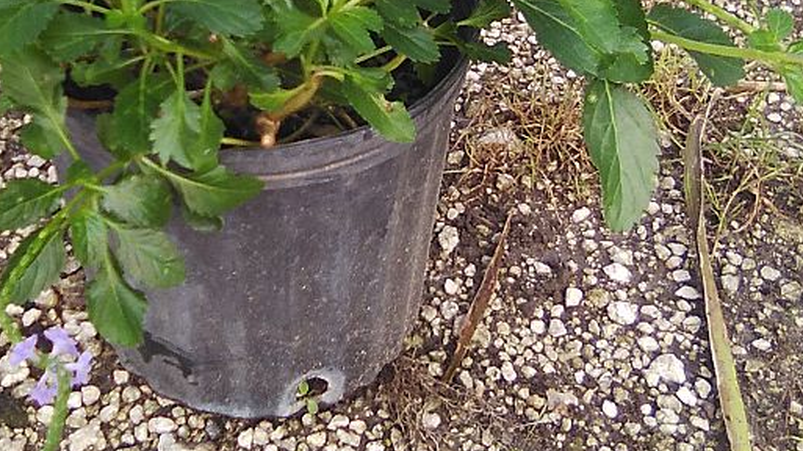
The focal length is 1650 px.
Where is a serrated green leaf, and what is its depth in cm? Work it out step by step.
Location: (622, 149)
Opposite edges: (611, 82), (631, 227)
Size in the image = √((631 − 611)² + (227 − 82)²) = 146 px
Physical size ≈ 5.8 cm
Depth = focal length × physical size / size in the image = 1650 × 5.8 / 146 = 65.5 cm
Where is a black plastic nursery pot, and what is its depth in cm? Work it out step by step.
Location: (298, 270)
Opposite edges: (163, 395), (464, 72)
Size in the image = √((464 − 163)² + (395 − 72)²) = 442 px
Physical size ≈ 19.7 cm
Depth = focal length × physical size / size in the image = 1650 × 19.7 / 442 = 73.5 cm
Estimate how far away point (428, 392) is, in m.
0.82
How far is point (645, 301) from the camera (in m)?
0.87
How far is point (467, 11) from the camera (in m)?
0.71
